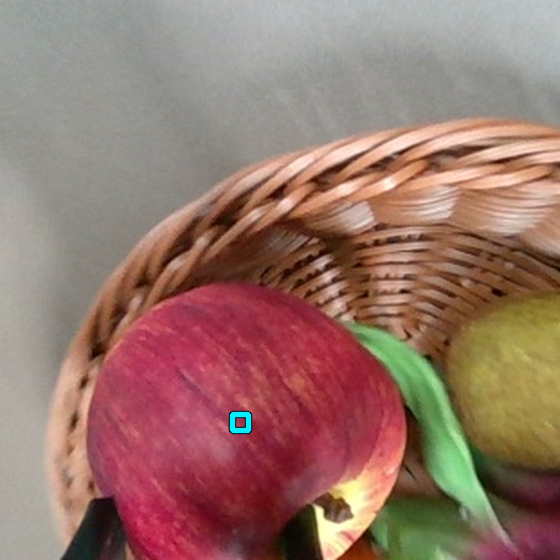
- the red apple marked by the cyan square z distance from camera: 14 cm
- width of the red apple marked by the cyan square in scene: 6 cm
